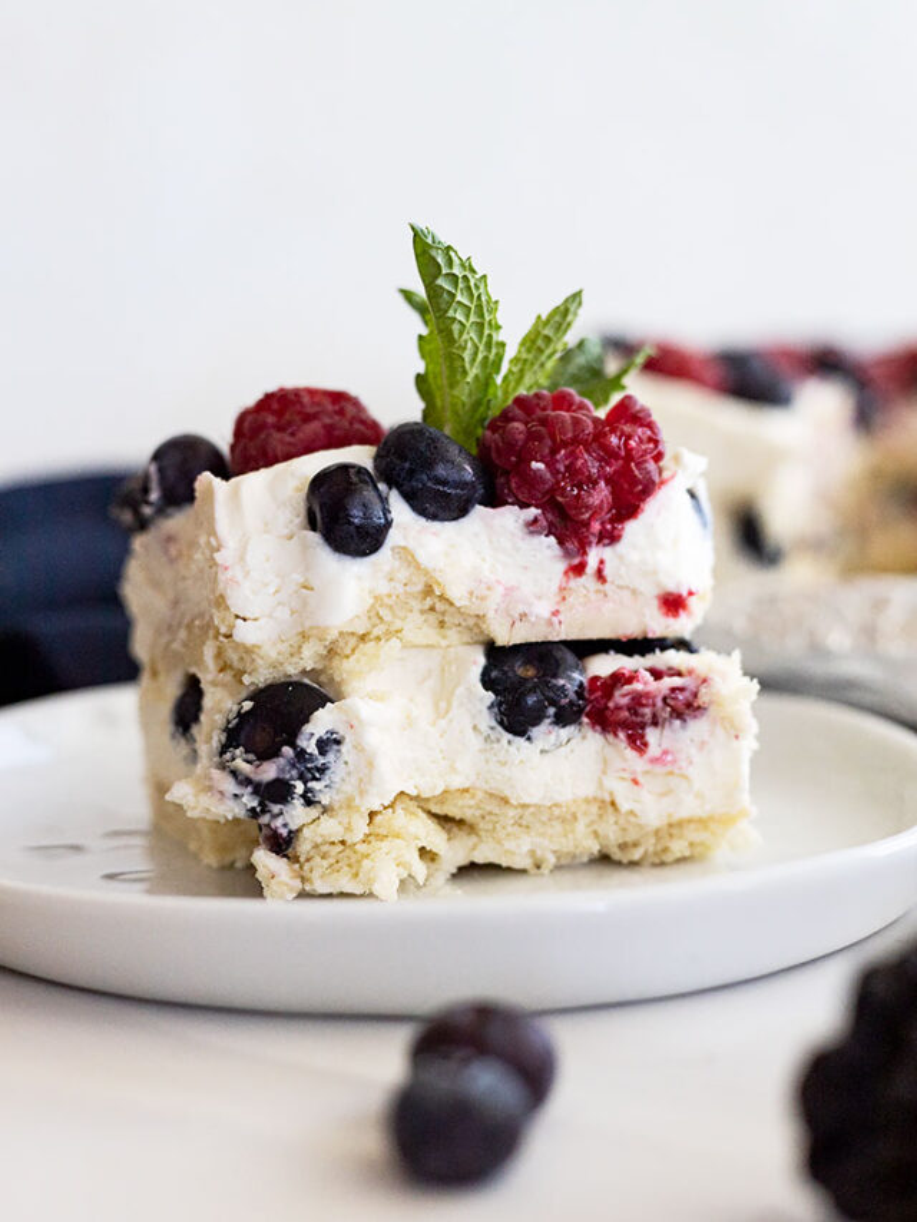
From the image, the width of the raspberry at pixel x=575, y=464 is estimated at 23 millimeters.
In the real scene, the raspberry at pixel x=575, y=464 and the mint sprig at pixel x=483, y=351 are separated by 24 millimeters, point to point.
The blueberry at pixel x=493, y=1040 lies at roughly 242 millimeters from the camera.
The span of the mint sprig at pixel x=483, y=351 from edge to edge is 31 millimeters.
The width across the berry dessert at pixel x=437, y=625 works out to 73 millimeters.
